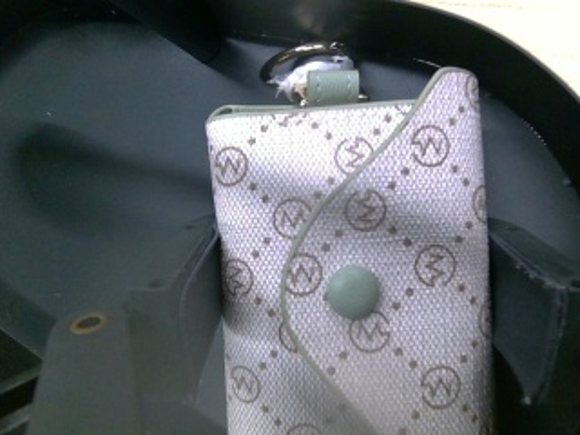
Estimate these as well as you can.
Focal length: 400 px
the spot at (512, 147) or the spot at (475, 330) nearer camera: The spot at (475, 330)
camera range to the spot at (361, 352): 8.0 centimetres
farther of the spot at (6, 122) and the spot at (564, 129): The spot at (6, 122)
range to the spot at (421, 345): 7.8 centimetres
camera-to-spot at (236, 299) distance: 8.7 centimetres
